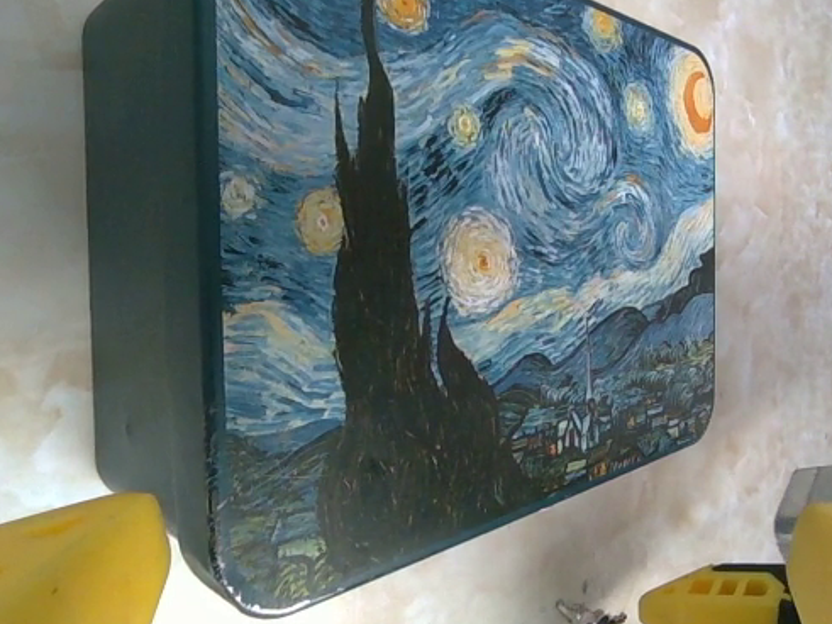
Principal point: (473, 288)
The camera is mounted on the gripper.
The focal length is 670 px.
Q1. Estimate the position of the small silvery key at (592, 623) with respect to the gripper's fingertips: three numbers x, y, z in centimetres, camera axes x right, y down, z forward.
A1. (5.3, 11.8, 20.9)

